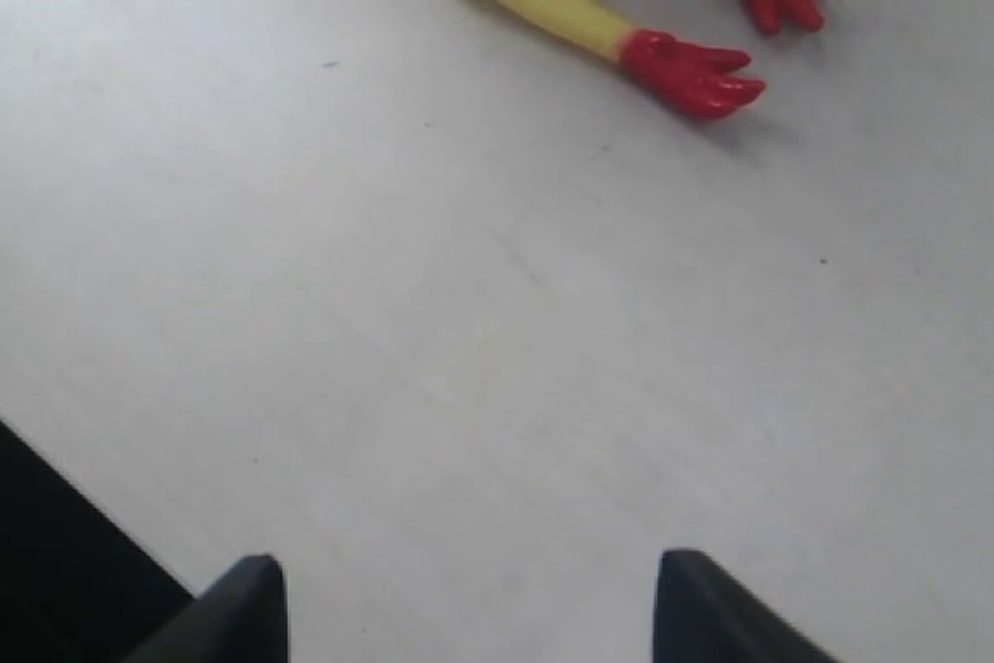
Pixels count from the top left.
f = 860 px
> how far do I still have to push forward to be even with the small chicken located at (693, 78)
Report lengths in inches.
7.8 in
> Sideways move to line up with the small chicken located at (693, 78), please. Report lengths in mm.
Right by 75 mm
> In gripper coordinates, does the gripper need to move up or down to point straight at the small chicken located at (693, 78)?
Up
